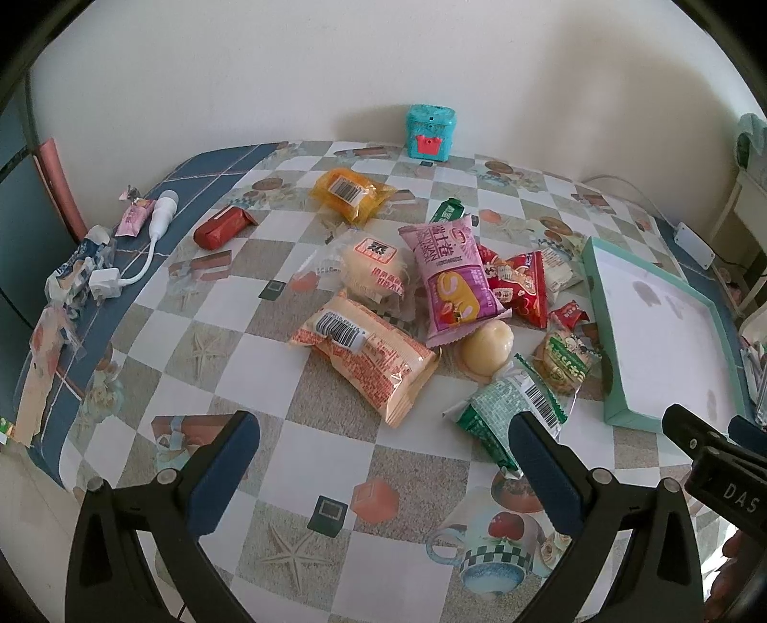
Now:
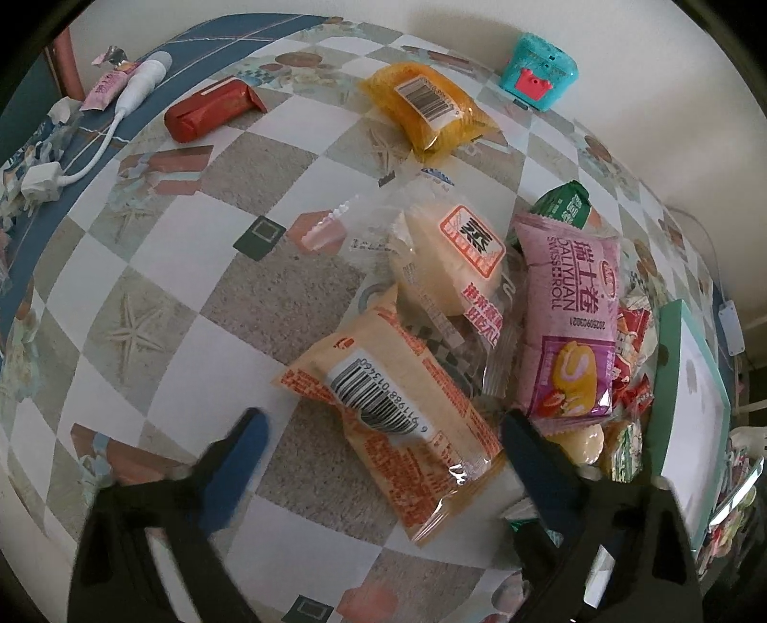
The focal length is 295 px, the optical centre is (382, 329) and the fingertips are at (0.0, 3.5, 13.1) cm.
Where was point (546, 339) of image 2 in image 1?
[429, 279]
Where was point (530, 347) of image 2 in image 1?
[424, 288]
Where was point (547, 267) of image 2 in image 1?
[418, 246]
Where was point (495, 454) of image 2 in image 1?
[427, 357]
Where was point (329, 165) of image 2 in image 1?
[302, 246]
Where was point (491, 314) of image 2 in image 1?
[391, 278]
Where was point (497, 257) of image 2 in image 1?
[392, 254]
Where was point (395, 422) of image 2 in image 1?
[347, 333]
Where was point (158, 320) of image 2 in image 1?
[218, 341]
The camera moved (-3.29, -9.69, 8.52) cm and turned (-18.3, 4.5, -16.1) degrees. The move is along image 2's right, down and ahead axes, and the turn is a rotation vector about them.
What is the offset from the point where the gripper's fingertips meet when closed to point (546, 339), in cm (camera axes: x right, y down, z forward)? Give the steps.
In image 1: (429, 279)
Lens distortion: noticeable, but triangulation still works here
Without the rotation = (429, 279) rotated by (18.3, -4.5, 16.1) degrees = (436, 189)
Parallax in y = 189 - 339 = -150 px
Pixels from centre = 189 - 329 = -140 px
Depth = (focal length * move down - pixels from centre * move ahead) / parallax = (295 * (-9.69) - (-140) * 8.52) / (-150) = (-2858.55 - (-1192.8)) / (-150) = -1665.75 / (-150) = 11.1 cm
Right of the camera: about 7.0 cm
Down from the camera: about 0.4 cm
Offset = (right, down, depth) - fingertips = (7.0, 0.4, 11.1) - (0.0, 3.5, 13.1) = (7.0, -3.1, -2.0) cm
Between the fingers? no
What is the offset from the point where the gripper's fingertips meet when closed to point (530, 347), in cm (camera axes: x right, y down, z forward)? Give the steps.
In image 1: (424, 288)
Lens distortion: small
Without the rotation = (424, 288) rotated by (18.3, -4.5, 16.1) degrees = (428, 198)
Parallax in y = 198 - 347 = -149 px
Pixels from centre = 198 - 329 = -131 px
Depth = (focal length * move down - pixels from centre * move ahead) / parallax = (295 * (-9.69) - (-131) * 8.52) / (-149) = (-2858.55 - (-1116.12)) / (-149) = -1742.43 / (-149) = 11.7 cm
Right of the camera: about 6.5 cm
Down from the camera: about 0.8 cm
Offset = (right, down, depth) - fingertips = (6.5, 0.8, 11.7) - (0.0, 3.5, 13.1) = (6.5, -2.7, -1.4) cm
Between the fingers? no
